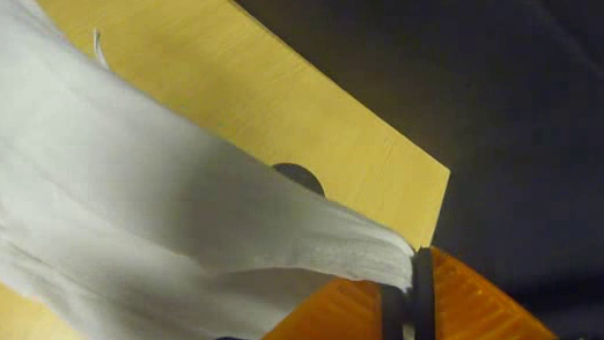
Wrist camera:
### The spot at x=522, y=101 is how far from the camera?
0.278m

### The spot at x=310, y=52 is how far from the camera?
0.361m

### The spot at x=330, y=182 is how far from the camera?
0.338m

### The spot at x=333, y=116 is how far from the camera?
0.374m

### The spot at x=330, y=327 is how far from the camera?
0.097m

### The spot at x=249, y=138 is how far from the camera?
0.314m

